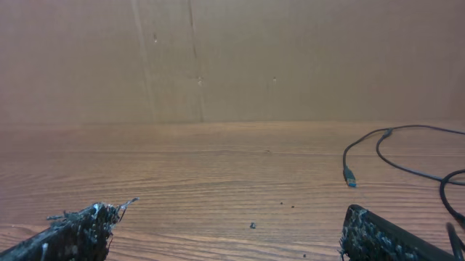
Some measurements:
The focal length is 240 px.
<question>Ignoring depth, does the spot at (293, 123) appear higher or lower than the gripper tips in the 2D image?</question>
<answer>In the 2D image, the spot at (293, 123) appears higher than the gripper tips.</answer>
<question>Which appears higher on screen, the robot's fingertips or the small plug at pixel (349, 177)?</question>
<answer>In the 2D image, the small plug at pixel (349, 177) appears higher than the robot's fingertips.</answer>
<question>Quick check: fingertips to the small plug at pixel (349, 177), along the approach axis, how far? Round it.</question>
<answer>26 cm from the fingertips.</answer>
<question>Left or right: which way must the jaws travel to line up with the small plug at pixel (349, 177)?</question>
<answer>My answer: right.</answer>
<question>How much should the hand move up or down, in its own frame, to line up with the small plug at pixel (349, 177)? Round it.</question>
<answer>You'd move 17 cm down.</answer>
